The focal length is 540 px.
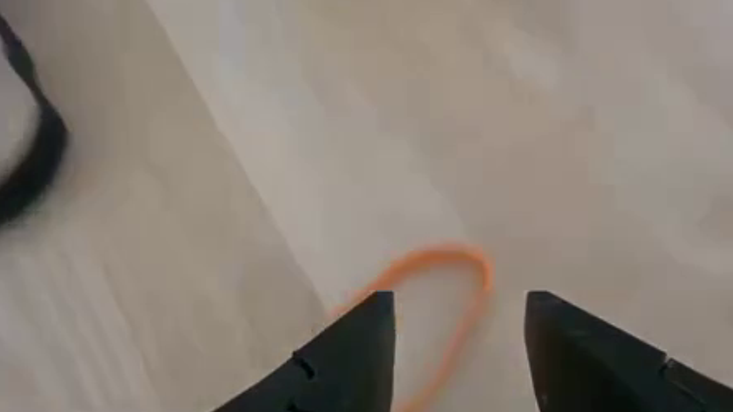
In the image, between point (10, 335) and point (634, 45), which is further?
point (634, 45)

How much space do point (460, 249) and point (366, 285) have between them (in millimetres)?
28

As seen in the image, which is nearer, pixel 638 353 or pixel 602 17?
pixel 638 353

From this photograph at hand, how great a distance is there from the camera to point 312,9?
0.630ft

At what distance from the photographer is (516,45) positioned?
0.18 meters

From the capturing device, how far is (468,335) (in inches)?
5.41

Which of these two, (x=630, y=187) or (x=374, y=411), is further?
(x=630, y=187)

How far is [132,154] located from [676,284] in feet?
0.54

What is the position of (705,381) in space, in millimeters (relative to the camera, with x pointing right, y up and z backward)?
(44, -23, -64)

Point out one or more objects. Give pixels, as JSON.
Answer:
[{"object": "orange band", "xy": [429, 317]}]

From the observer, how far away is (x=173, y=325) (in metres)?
0.14

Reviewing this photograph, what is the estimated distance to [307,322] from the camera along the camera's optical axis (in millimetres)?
142

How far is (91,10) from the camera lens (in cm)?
19.6

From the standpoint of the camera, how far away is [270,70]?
0.592ft

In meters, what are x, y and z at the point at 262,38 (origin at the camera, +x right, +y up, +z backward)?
(-0.035, 0.057, -0.187)

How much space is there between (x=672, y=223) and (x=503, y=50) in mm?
79

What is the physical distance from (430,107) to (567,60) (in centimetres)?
5.1

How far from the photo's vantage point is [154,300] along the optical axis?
0.15 m
